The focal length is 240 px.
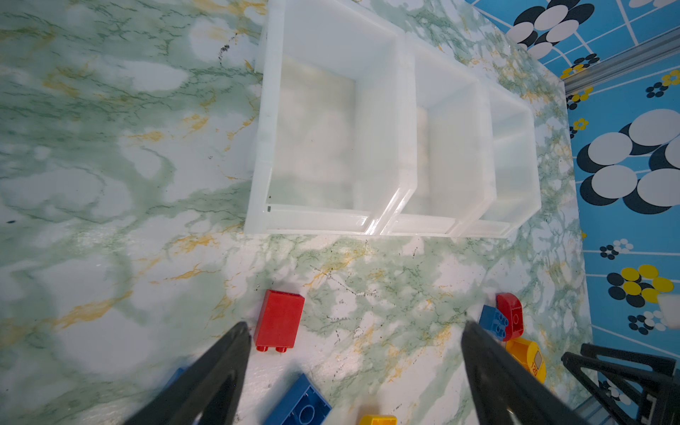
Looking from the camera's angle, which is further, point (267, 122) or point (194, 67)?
point (194, 67)

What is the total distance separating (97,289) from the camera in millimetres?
159

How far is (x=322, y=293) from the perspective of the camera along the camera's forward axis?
9.31 inches

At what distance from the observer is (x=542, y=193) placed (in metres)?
0.499

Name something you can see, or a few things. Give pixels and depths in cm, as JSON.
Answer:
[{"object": "red lego", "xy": [279, 319], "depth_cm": 20.0}]

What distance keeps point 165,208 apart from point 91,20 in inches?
5.34

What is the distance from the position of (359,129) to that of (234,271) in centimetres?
18.1

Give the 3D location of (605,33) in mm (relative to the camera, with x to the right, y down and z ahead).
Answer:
(561, -343, 528)

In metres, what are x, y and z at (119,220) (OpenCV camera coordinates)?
(-0.167, 0.015, 0.168)

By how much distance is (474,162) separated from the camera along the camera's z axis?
0.274m

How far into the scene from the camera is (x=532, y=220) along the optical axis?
1.522 feet

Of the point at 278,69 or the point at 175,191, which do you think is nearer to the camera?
the point at 278,69

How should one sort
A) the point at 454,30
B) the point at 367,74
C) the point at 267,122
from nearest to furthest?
the point at 267,122 < the point at 367,74 < the point at 454,30

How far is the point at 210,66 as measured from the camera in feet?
0.682

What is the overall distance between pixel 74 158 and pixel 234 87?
0.391ft

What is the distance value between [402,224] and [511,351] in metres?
0.295

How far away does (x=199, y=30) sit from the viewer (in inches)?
8.13

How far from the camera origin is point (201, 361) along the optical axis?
0.069 meters
